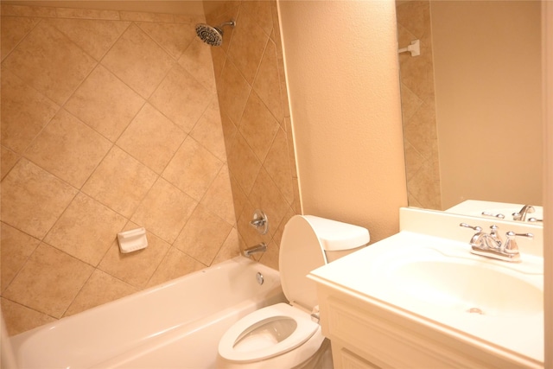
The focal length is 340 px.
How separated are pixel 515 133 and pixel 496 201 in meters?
0.22

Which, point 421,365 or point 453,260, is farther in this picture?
point 453,260

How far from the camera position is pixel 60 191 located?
1.91 m

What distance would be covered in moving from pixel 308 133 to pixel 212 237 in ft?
3.74

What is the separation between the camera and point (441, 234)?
1.19m

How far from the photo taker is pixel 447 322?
0.71 metres

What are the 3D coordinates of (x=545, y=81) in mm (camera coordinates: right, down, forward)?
(281, -107, 359)

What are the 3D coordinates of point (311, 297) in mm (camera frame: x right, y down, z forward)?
(155, 503, 1528)

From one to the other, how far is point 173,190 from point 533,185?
1.90 m

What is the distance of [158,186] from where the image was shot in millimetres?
2191

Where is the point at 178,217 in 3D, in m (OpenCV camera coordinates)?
(-0.65, 0.22, 2.28)

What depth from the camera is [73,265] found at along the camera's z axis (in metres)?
1.96

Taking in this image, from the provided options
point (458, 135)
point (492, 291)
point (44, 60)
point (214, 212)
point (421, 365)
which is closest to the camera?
point (421, 365)

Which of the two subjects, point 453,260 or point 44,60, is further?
point 44,60

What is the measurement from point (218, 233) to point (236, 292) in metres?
0.42

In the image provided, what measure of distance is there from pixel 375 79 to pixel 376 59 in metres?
0.07

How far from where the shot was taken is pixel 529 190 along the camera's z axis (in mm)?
974

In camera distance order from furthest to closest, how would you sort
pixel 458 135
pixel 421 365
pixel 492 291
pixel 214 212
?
pixel 214 212
pixel 458 135
pixel 492 291
pixel 421 365

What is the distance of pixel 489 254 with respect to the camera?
1.00 metres

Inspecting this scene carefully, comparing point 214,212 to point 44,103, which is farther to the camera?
point 214,212

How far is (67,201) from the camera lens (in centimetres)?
193

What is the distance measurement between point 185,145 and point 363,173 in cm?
129

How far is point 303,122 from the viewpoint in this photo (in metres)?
1.70
